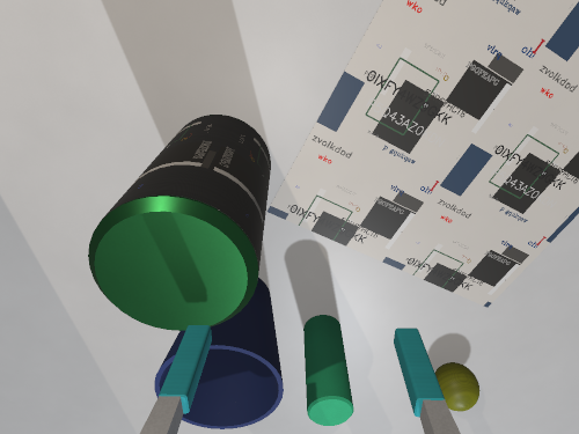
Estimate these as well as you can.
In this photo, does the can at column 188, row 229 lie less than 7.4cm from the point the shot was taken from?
No

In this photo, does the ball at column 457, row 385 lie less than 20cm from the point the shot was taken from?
No

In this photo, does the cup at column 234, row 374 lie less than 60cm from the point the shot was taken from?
Yes

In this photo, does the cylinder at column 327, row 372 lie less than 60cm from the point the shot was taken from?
Yes

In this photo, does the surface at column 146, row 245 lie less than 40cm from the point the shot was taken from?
Yes

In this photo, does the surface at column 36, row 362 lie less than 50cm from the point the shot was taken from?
Yes

